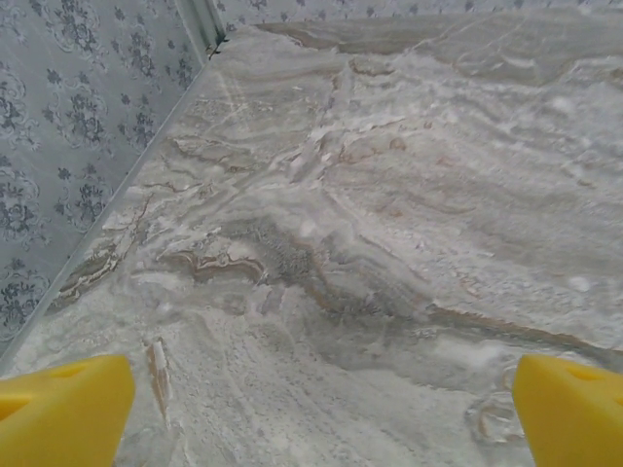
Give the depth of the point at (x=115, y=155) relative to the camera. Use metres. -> 0.450
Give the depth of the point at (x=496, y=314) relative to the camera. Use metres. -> 0.223
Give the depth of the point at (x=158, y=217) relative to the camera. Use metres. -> 0.318
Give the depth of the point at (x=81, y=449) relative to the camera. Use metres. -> 0.074
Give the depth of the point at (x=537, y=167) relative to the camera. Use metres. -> 0.281
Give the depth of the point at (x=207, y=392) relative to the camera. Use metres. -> 0.225
